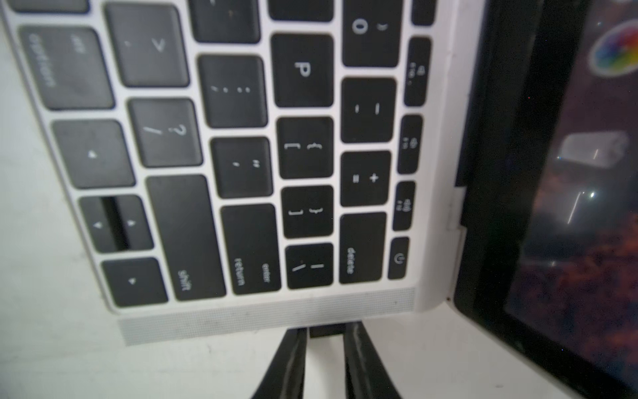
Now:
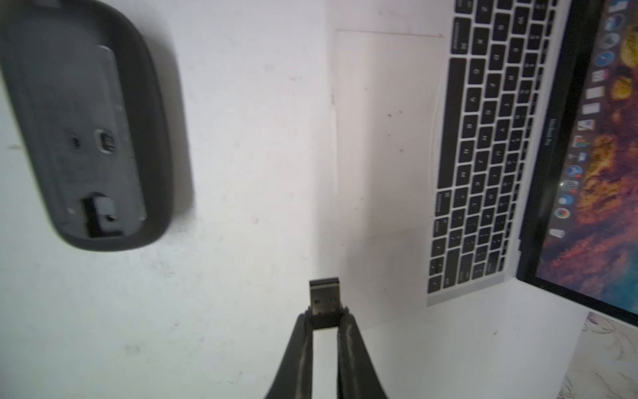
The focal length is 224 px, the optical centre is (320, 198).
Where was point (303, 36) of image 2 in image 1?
out of view
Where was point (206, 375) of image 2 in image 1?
out of view
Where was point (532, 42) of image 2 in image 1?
out of view
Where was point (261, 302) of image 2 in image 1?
out of view
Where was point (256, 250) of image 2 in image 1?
out of view
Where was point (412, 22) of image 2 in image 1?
out of view
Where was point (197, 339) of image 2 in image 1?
out of view
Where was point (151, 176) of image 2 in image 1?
out of view
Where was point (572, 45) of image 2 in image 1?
out of view
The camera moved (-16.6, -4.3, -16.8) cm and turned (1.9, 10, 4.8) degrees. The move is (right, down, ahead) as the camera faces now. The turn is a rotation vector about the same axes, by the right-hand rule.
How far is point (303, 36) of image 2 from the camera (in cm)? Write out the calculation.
Same point in image 1: out of view, so can't triangulate
Estimated depth: about 13.7 cm
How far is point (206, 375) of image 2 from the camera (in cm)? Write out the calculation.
Same point in image 1: out of view, so can't triangulate
Estimated depth: about 18.2 cm
